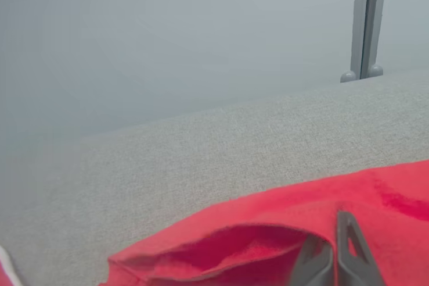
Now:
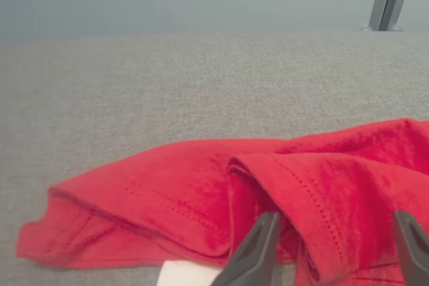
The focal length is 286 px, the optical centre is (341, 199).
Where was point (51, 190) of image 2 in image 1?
[110, 259]
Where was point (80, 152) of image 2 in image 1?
[127, 226]
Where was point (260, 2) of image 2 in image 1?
[253, 69]
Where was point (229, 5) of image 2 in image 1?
[227, 77]
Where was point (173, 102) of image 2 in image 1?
[190, 177]
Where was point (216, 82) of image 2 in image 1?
[221, 155]
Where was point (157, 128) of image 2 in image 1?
[181, 199]
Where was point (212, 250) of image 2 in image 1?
[229, 285]
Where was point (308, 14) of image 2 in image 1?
[295, 71]
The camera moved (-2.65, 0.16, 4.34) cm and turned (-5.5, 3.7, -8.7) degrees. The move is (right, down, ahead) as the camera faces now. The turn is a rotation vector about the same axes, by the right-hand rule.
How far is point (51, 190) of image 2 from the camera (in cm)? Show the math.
In image 1: (110, 259)
Lens distortion: too large to triangulate
Depth: about 11.8 cm
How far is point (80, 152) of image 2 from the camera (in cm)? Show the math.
In image 1: (127, 226)
Lens distortion: too large to triangulate
Depth: about 15.0 cm
